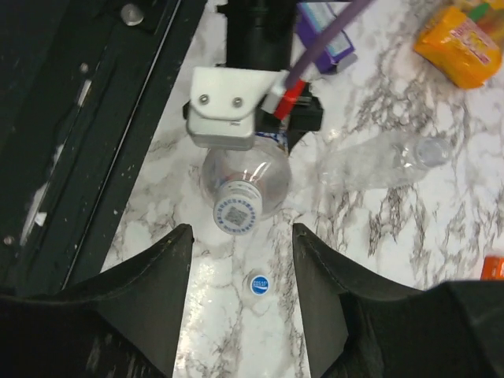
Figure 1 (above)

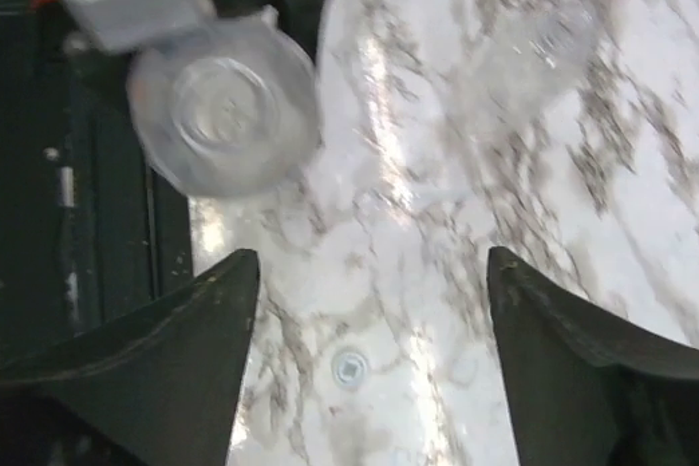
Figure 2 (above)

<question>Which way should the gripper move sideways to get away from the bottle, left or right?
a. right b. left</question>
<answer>a. right</answer>
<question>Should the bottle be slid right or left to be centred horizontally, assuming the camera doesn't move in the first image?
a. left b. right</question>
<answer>a. left</answer>
